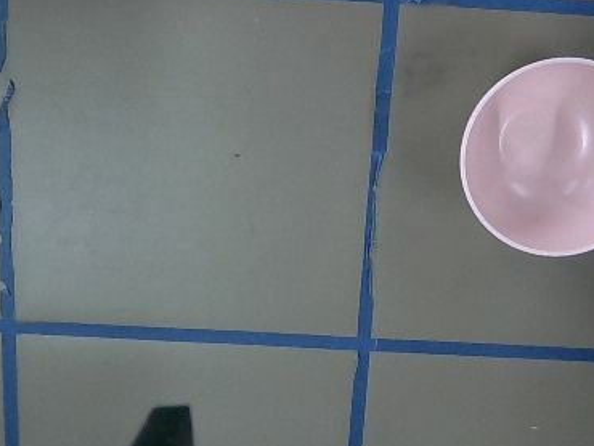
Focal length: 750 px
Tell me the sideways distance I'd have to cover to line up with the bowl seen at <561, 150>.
116 mm to the right
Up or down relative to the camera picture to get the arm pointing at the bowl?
up
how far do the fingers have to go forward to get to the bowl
approx. 331 mm
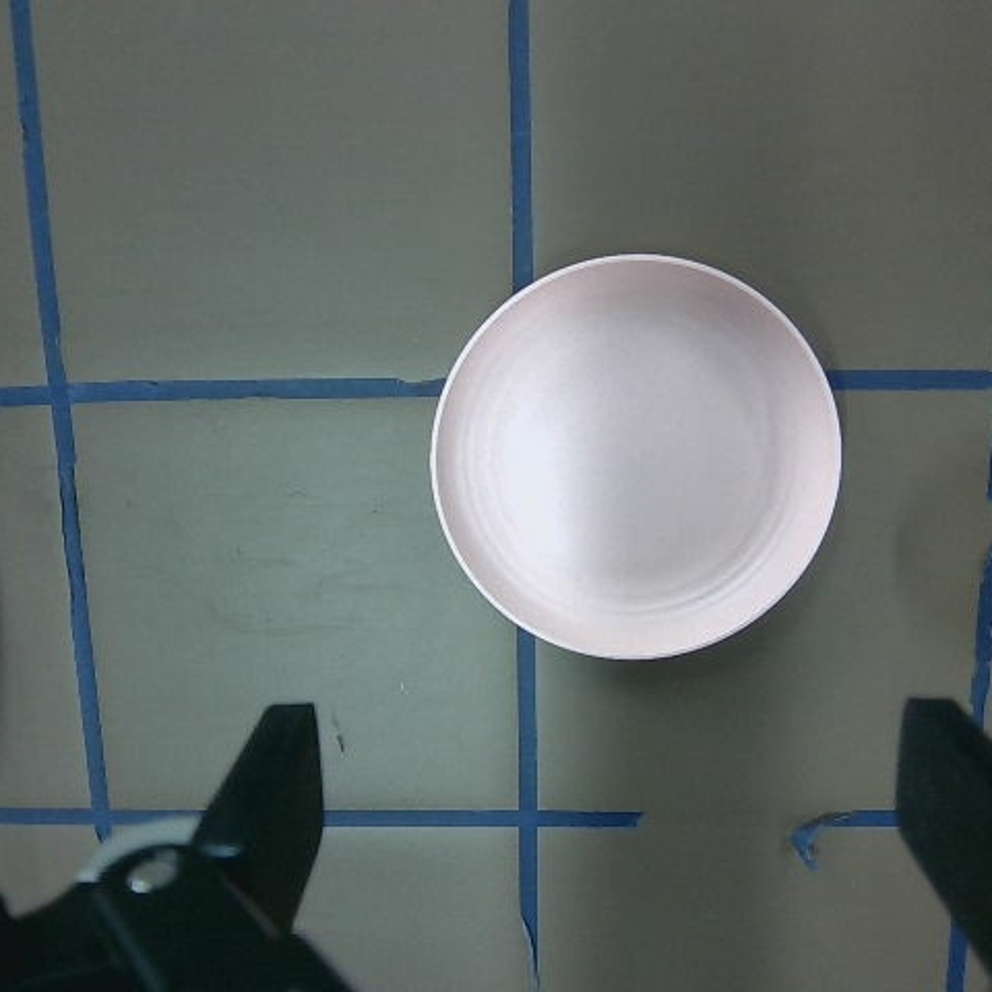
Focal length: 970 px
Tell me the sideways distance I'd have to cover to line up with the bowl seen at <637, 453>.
31 mm to the right
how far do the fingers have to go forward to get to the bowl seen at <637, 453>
approx. 334 mm
